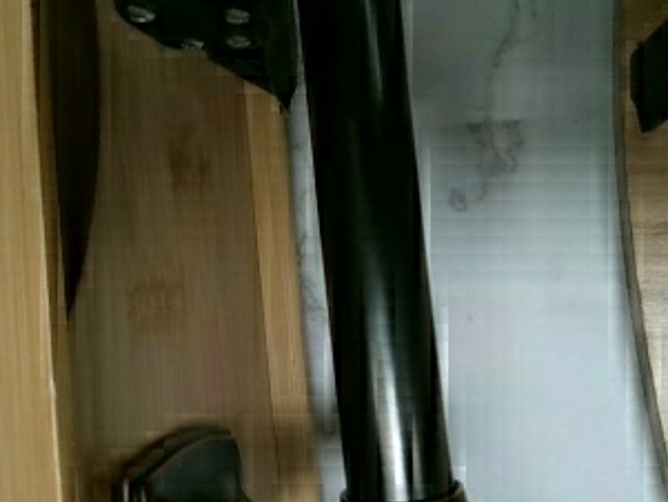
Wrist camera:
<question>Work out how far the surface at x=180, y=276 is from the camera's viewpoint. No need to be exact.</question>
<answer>Around 16 cm</answer>
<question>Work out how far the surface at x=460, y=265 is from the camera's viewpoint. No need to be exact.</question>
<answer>Around 22 cm</answer>
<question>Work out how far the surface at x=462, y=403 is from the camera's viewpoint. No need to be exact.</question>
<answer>Around 22 cm</answer>
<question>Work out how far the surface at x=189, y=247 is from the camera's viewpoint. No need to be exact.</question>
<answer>Around 17 cm</answer>
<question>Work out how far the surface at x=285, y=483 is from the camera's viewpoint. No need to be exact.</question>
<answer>Around 20 cm</answer>
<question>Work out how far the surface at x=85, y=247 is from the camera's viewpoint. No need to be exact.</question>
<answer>Around 13 cm</answer>
